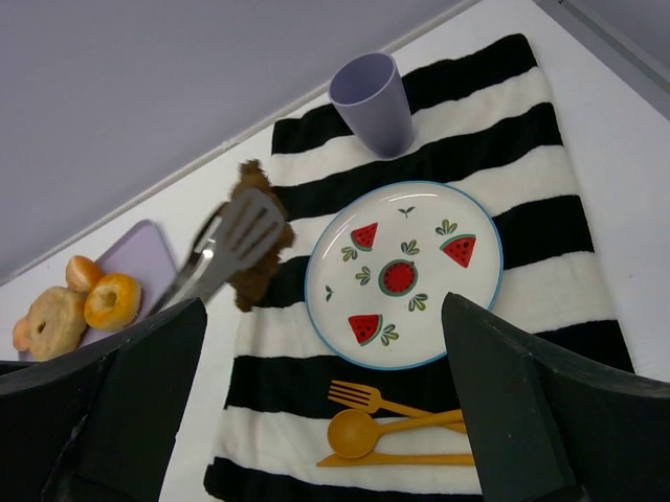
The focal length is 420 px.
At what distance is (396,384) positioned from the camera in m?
0.368

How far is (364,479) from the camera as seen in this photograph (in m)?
0.344

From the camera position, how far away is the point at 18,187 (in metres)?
0.695

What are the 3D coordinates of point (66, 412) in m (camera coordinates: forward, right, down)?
(0.075, -0.050, 0.029)

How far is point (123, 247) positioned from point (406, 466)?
57.0 cm

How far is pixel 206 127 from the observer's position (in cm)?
68.9

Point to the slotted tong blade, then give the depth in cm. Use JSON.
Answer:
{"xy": [246, 235], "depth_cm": 30.6}

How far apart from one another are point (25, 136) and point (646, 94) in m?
0.816

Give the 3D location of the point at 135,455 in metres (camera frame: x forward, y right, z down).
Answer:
(0.099, -0.049, 0.049)

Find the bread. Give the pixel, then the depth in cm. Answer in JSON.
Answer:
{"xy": [254, 186], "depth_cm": 31.8}

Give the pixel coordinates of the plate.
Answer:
[440, 288]

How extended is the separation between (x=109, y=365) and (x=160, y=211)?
653mm

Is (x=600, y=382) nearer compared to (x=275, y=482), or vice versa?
(x=600, y=382)

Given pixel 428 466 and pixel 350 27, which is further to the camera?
pixel 350 27

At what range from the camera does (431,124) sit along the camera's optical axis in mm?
490

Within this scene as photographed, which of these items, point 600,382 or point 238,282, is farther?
point 238,282

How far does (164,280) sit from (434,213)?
39.4 centimetres

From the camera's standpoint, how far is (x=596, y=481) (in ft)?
0.208

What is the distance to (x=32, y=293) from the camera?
75.6 centimetres

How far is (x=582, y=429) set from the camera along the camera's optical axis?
0.062 m
